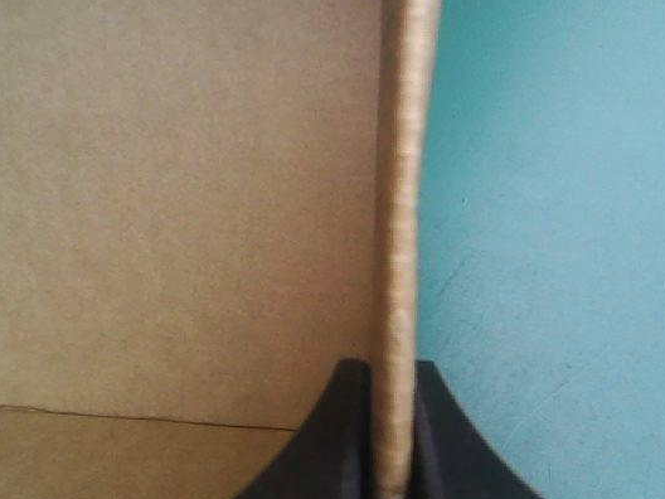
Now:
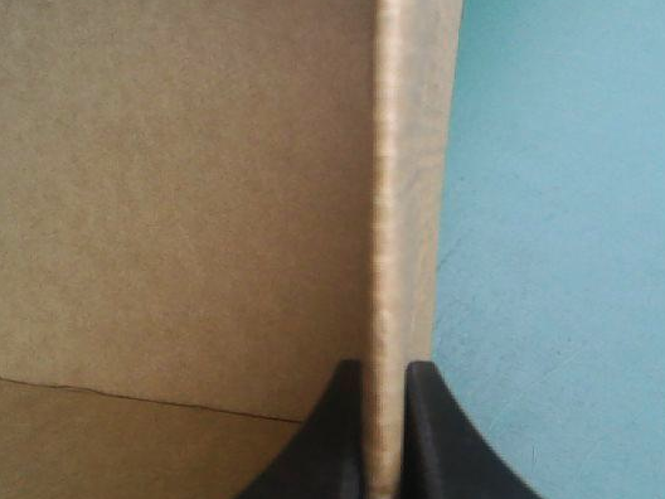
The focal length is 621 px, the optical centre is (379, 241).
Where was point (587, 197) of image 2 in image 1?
[590, 209]
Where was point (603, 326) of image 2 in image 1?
[615, 337]
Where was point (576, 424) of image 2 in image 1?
[592, 437]
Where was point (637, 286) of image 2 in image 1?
[647, 295]
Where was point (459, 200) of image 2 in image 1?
[461, 222]
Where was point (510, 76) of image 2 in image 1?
[505, 97]
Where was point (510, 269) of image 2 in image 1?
[516, 285]
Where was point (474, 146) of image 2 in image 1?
[473, 168]
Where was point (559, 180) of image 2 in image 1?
[561, 195]
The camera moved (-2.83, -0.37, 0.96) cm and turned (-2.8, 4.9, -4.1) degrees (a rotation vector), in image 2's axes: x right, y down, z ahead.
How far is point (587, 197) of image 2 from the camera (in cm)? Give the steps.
Same point in image 1: (590, 209)
Lens distortion: small
Without the rotation = (590, 209) rotated by (2.8, -4.9, 4.1) degrees = (536, 193)
Parallax in x = 536 − 587 = -51 px
Pixels from centre = 536 − 379 = 157 px
Depth = (focal length × move right − pixels from centre × move ahead) / parallax = (621 × (-2.83) − 157 × 0.96) / (-51) = (-1757.43 − 150.72) / (-51) = -1908.15 / (-51) = 37.4 cm
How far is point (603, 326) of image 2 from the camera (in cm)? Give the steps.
Same point in image 1: (615, 337)
Lens distortion: small
Without the rotation = (615, 337) rotated by (2.8, -4.9, 4.1) degrees = (549, 318)
Parallax in x = 549 − 603 = -54 px
Pixels from centre = 549 − 379 = 170 px
Depth = (focal length × move right − pixels from centre × move ahead) / parallax = (621 × (-2.83) − 170 × 0.96) / (-54) = (-1757.43 − 163.2) / (-54) = -1920.63 / (-54) = 35.6 cm
